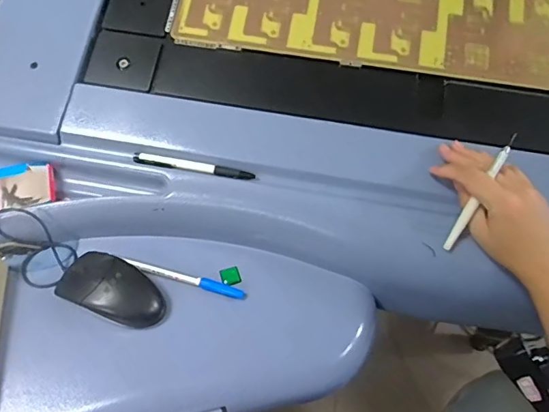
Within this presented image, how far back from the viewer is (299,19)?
20.76 inches

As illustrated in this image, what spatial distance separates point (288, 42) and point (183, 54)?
0.122m

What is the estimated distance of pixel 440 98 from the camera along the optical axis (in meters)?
0.508

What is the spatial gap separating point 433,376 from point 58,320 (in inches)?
39.16

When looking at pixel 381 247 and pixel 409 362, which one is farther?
pixel 409 362

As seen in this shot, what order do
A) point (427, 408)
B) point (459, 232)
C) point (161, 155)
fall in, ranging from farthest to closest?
point (427, 408) > point (161, 155) > point (459, 232)

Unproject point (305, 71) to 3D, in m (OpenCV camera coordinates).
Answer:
(0.035, -0.153, 0.510)

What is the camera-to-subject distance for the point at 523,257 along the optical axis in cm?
40.7

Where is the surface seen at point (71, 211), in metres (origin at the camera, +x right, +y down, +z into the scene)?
(-0.214, 0.006, 0.474)

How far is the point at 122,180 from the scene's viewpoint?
490 mm

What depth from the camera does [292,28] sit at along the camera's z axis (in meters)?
0.525

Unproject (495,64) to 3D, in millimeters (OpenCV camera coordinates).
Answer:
(253, -162, 516)

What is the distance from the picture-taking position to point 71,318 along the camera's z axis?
46.9cm

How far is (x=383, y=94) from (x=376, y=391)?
82.8 centimetres

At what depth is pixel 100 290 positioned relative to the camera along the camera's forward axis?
0.433 meters

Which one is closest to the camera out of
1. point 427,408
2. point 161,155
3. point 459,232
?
point 459,232

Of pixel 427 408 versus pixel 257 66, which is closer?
pixel 257 66

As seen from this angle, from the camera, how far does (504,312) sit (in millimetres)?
465

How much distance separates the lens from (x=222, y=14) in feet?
1.737

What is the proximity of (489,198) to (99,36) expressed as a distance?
1.504 ft

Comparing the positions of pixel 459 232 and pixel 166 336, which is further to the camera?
pixel 166 336

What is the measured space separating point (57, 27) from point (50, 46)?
25 mm

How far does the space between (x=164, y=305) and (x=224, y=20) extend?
0.332 m
